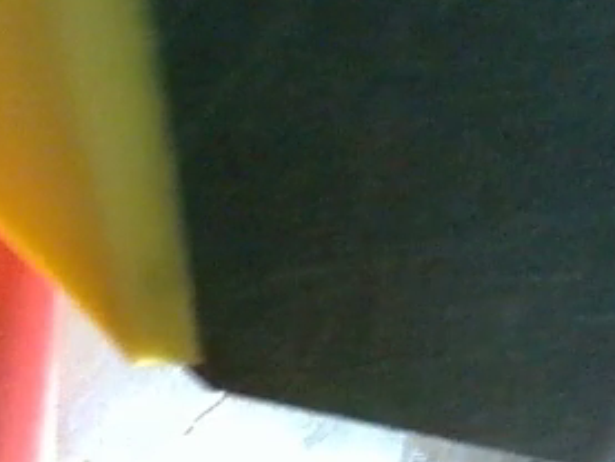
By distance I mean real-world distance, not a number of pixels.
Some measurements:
Operator: dist the spot at (454, 289) to the spot at (440, 38)?
Robot: Just about 17 millimetres.
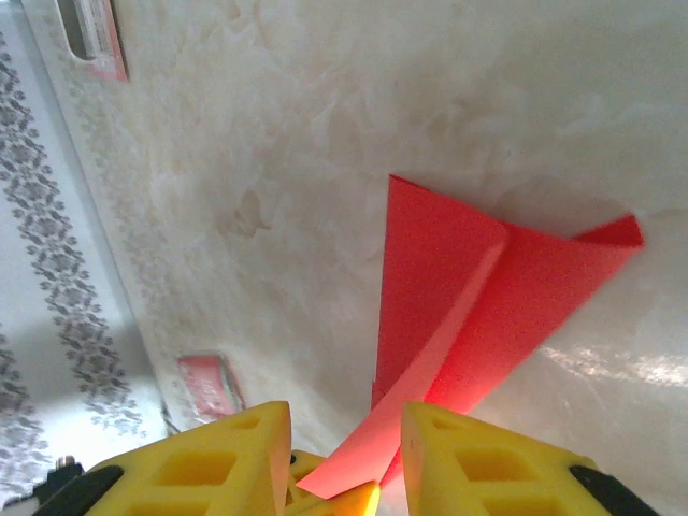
Operator: dist the spot at (145, 295) to the spot at (215, 51)?
Robot: Just about 427 millimetres.
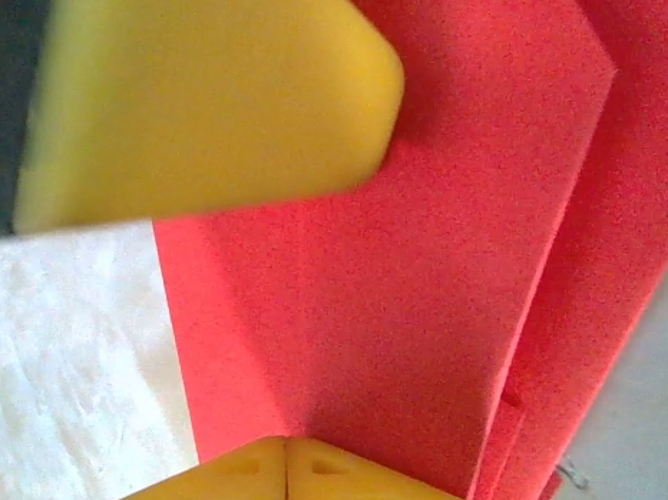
Operator: dist the spot at (502, 123) to the spot at (503, 462)?
Robot: Just about 41 millimetres.
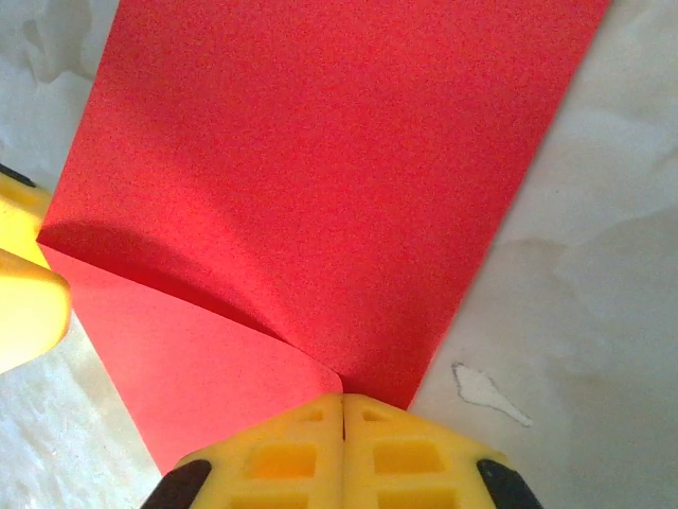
Operator: dist the spot at (199, 31) to the spot at (646, 290)?
Robot: Just about 107 millimetres.
